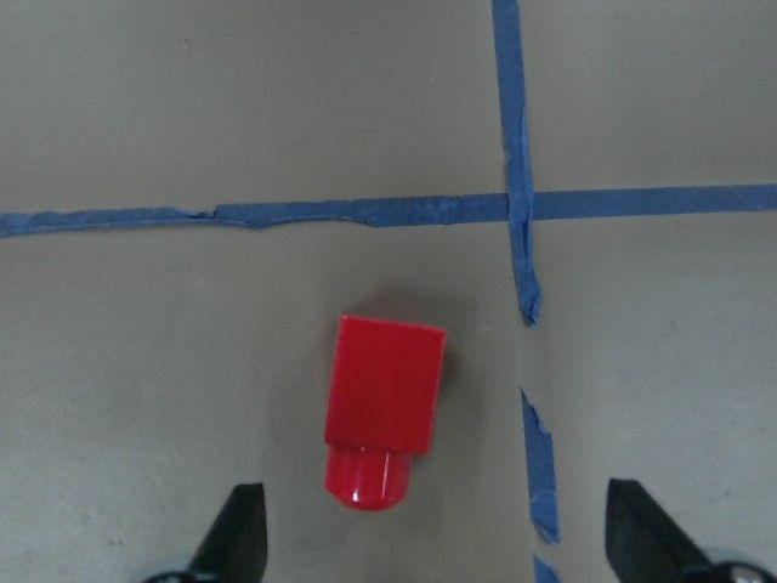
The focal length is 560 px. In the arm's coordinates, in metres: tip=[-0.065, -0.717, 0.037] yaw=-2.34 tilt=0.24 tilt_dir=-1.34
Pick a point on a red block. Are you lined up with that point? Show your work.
Red block: at (378, 408)
Spot straight below the gripper: (412, 467)
Offset right in the picture ≈ -0.014 m
Offset up in the picture ≈ 0.024 m
Picture right, in the arm's axes = (cos(yaw), sin(yaw)) = (cos(-2.34), sin(-2.34)) = (-0.696, -0.718)
Picture up, in the arm's axes = (-sin(yaw), cos(yaw)) = (0.718, -0.696)
Move = offset right × picture right + offset up × picture up = -0.014 × (-0.696, -0.718) + 0.024 × (0.718, -0.696) = (0.027, -0.007) m
New position = tip + move = (-0.065, -0.717) + (0.027, -0.007) = (-0.038, -0.724) m
Distance to move = √(0.027² + (-0.007)²) = 0.028 m
Lined up (within 0.02 m)? 0.028 ≥ 0.02, so no
